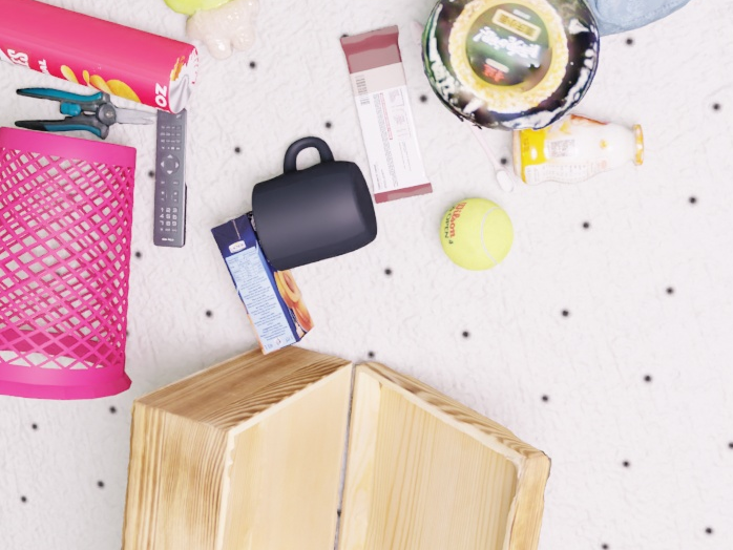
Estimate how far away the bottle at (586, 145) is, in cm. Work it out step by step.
Edges: (512, 164), (642, 130)
Real size ~ 11.6 cm
Apparent size = sqrt((642 - 512)**2 + (164 - 130)**2) = 134 px
Focal length ~ 960 px
Distance = focal length * real size / apparent size = 960 * 11.6 / 134 = 83.1 cm
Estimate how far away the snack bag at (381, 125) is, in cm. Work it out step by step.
Edges: (368, 31), (403, 198)
Real size ~ 15.8 cm
Apparent size = sqrt((403 - 368)**2 + (198 - 31)**2) = 171 px
Distance = focal length * real size / apparent size = 960 * 15.8 / 171 = 88.7 cm
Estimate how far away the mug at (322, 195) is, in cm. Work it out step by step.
Edges: (293, 142), (330, 258)
Real size ~ 11.3 cm
Apparent size = sqrt((330 - 293)**2 + (258 - 142)**2) = 122 px
Distance = focal length * real size / apparent size = 960 * 11.3 / 122 = 88.9 cm
